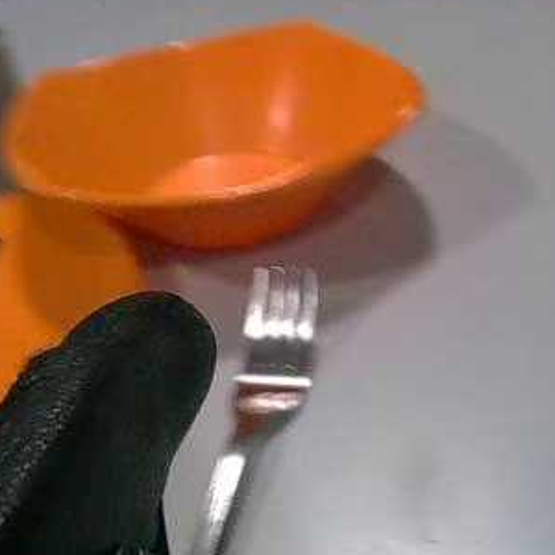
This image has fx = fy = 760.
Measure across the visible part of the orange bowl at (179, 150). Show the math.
True span ≈ 17.3 cm
Edge pixels: (19, 180), (425, 104)
Apparent span = √((425 − 19)² + (180 − 104)²) = 413 px
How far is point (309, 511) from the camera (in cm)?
23.0
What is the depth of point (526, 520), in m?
0.22
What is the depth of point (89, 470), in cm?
6.8
